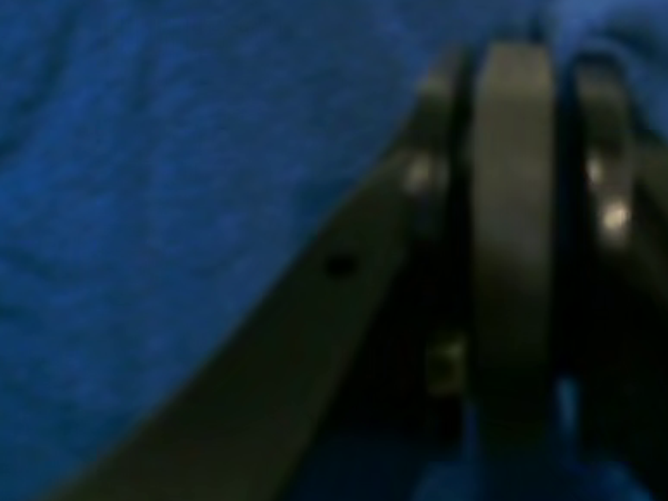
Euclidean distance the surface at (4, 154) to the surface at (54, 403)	0.07 m
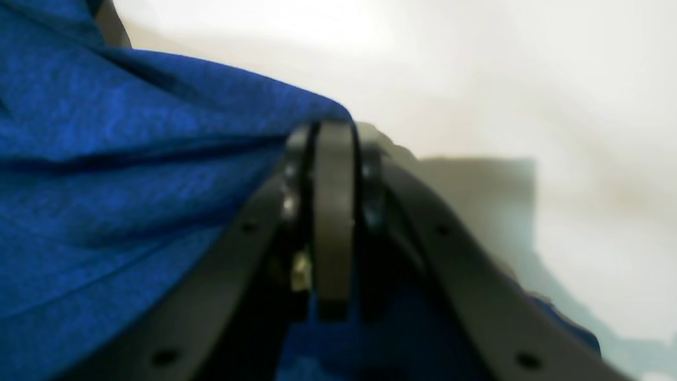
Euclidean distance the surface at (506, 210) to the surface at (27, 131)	0.16 m
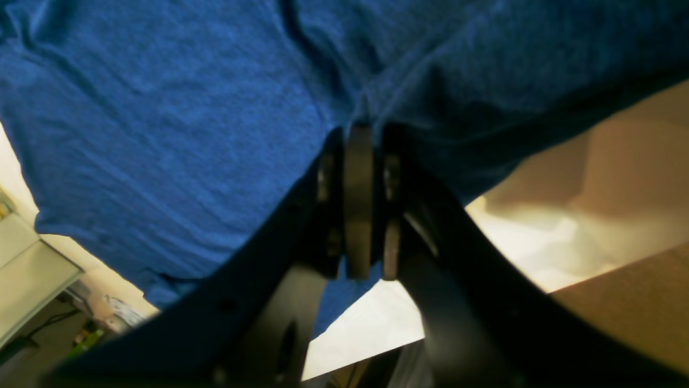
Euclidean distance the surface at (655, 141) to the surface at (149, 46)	0.21 m
